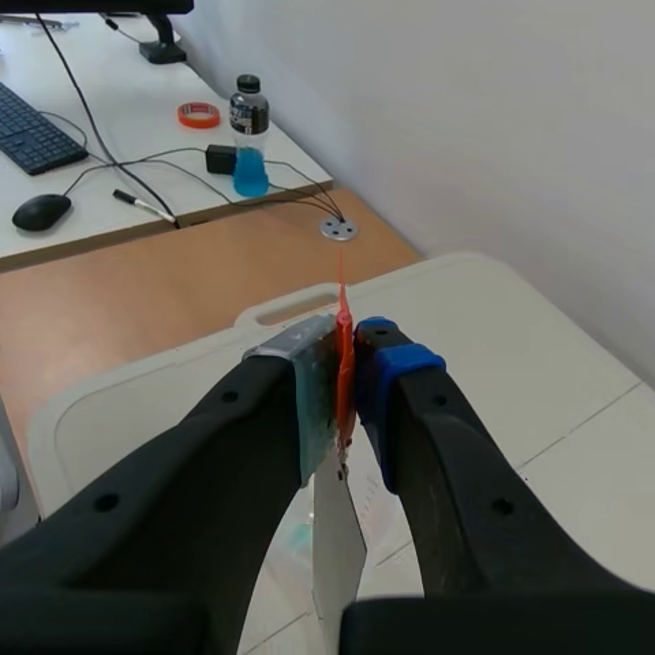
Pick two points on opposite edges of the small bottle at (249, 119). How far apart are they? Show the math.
Real span ≈ 23.6 cm
Endpoints: (249, 75), (249, 197)
Span in pixels = 197 − 75 = 122 px
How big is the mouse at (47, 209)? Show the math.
Real span ≈ 9.9 cm
Endpoints: (15, 226), (68, 199)
Span in pixels = √((68 − 15)² + (226 − 199)²) = 59 px
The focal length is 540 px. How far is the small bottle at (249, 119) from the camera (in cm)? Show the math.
Depth = focal length × real span ÷ span in pixels = 540 × 23.6 ÷ 122 = 104.5 cm
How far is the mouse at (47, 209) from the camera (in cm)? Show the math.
Depth = focal length × real span ÷ span in pixels = 540 × 9.9 ÷ 59 = 90.6 cm
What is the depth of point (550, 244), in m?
0.800
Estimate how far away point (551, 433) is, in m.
0.520
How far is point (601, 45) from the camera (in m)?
0.633
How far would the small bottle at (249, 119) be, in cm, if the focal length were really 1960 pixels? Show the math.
Depth = focal length × real span ÷ span in pixels = 1960 × 23.6 ÷ 122 = 379.1 cm
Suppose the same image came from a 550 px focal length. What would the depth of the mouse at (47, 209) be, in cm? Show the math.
Depth = focal length × real span ÷ span in pixels = 550 × 9.9 ÷ 59 = 92.3 cm
